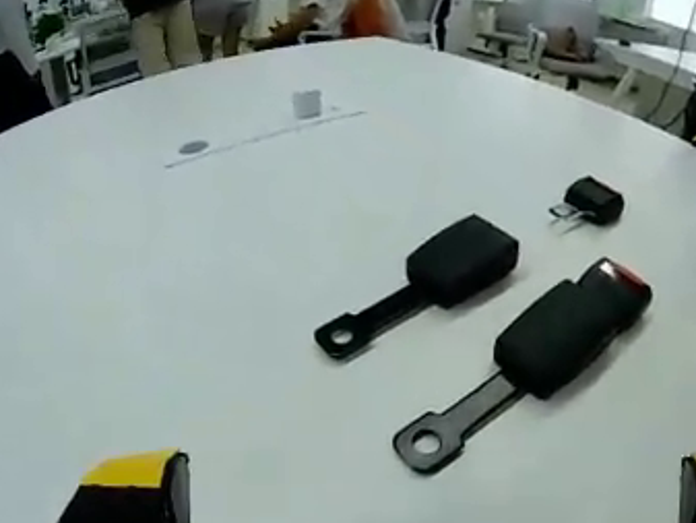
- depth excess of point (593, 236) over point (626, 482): 175 millimetres.
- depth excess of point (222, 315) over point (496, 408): 68 millimetres.
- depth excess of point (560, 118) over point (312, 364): 347 millimetres.
